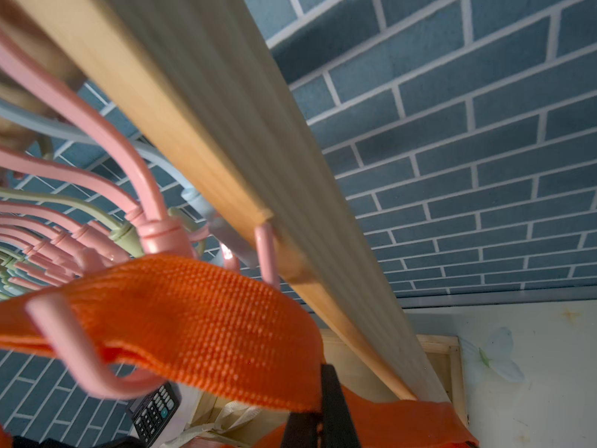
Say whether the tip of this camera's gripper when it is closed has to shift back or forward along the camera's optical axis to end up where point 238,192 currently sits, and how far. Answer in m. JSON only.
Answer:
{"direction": "back", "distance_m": 0.024}

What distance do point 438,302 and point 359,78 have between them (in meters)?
0.451

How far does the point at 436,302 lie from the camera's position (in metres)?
0.512

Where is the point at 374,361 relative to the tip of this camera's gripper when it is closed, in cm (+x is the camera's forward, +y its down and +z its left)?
(4.9, 2.1, -3.8)

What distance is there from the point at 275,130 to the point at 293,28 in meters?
0.212

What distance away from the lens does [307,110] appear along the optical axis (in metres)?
0.296

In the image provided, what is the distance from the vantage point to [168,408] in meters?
0.072

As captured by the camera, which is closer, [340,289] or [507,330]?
[340,289]

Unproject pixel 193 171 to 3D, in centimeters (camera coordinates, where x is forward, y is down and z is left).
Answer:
(6.7, -1.2, 2.7)

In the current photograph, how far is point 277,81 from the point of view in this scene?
0.280ft

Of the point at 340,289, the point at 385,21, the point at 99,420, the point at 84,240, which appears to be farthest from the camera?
the point at 99,420

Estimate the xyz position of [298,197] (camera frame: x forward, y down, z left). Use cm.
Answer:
(8.7, -0.8, 0.0)

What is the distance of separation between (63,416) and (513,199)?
3.482 ft

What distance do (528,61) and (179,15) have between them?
29.7cm

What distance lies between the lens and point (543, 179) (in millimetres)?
285

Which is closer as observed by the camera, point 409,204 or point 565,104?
point 565,104

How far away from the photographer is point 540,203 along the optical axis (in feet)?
1.005

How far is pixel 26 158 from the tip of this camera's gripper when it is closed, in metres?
0.136

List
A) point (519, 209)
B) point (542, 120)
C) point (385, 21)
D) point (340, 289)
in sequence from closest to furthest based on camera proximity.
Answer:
point (340, 289), point (385, 21), point (542, 120), point (519, 209)

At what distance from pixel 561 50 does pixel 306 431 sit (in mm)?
323

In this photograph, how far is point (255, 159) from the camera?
72 mm

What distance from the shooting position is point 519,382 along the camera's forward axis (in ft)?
1.195

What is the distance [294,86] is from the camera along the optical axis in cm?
27.9

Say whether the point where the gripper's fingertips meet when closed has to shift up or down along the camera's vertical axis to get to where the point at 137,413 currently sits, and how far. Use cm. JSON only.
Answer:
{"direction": "down", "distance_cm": 41.5}

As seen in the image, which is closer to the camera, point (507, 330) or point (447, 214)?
point (447, 214)

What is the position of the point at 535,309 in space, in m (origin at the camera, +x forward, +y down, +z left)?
(0.404, 0.137, -0.409)

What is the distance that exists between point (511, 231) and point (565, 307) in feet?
0.591
